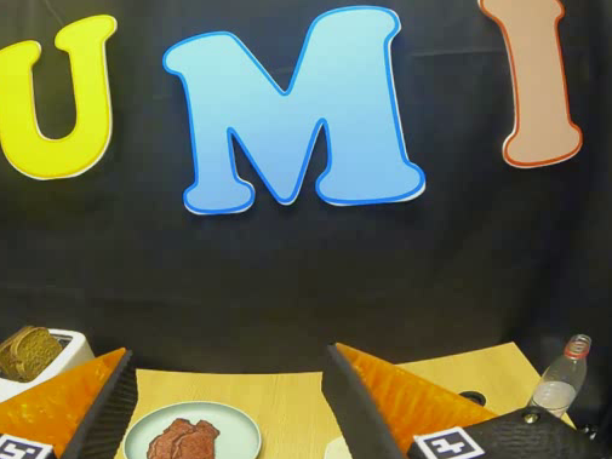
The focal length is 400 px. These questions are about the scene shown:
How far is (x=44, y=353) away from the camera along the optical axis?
42.8cm

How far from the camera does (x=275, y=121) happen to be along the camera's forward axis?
0.49 m

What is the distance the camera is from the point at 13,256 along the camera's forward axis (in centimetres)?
58.2

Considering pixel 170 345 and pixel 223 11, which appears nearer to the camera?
pixel 223 11

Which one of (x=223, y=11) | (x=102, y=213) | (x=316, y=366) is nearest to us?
(x=223, y=11)

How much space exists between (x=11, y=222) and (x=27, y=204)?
6.4 centimetres

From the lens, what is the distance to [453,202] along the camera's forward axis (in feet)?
1.69

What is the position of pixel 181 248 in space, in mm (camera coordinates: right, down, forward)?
(-187, 36, 563)

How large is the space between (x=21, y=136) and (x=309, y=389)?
0.69 m

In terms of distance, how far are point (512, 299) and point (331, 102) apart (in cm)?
45.7

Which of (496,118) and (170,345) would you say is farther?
(170,345)

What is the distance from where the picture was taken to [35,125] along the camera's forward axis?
50.9 cm

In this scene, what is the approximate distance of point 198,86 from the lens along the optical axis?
484 millimetres

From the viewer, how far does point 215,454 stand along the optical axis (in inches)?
17.54

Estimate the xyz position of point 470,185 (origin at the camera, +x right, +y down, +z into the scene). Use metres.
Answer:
(0.233, -0.061, 0.505)

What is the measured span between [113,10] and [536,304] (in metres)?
0.89

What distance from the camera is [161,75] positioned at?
1.595 feet

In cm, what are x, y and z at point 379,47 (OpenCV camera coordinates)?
(10.8, -26.1, 45.0)

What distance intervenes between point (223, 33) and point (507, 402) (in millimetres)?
743

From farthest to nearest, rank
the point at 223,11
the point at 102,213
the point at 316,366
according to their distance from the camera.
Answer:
the point at 316,366
the point at 102,213
the point at 223,11

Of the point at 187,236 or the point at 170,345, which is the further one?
the point at 170,345

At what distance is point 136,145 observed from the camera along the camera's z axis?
518 millimetres

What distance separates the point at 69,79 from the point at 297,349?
0.62 meters
